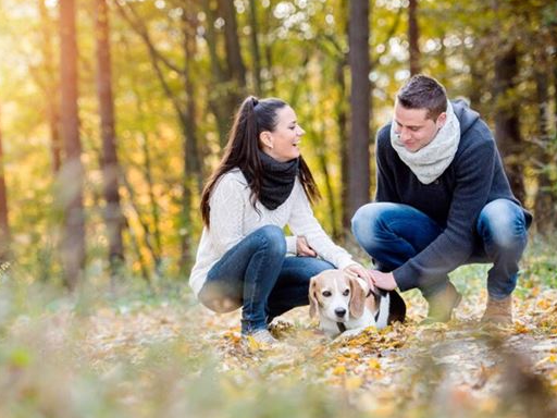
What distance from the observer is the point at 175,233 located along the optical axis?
2293 cm

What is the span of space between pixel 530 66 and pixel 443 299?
31.8ft

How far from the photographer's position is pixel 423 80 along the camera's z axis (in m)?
4.92

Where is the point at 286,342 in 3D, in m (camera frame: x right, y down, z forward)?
(0.05, 0.79, 4.88)

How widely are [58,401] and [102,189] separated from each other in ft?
44.5

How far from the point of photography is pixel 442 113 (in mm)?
4942

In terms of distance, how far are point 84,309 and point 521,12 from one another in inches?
446

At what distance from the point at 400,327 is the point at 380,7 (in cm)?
1818

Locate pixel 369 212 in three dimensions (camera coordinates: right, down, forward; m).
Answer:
(0.60, 0.03, 5.50)

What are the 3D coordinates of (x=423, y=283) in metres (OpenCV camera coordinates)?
(0.90, 0.46, 5.14)

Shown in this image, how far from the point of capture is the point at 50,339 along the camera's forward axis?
147 inches

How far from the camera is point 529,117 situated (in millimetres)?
15791

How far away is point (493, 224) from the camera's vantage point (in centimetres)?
495

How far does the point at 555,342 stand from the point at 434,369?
160 cm

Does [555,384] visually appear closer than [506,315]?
Yes

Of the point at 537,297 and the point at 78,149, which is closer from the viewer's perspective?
the point at 537,297

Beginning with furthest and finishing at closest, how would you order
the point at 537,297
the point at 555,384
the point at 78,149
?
the point at 78,149, the point at 537,297, the point at 555,384

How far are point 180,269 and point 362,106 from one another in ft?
19.5

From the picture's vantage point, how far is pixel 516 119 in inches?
593

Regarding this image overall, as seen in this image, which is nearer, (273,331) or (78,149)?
(273,331)

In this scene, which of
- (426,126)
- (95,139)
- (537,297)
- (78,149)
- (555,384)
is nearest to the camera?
(555,384)

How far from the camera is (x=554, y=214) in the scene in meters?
10.3

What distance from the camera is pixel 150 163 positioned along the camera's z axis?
84.0ft
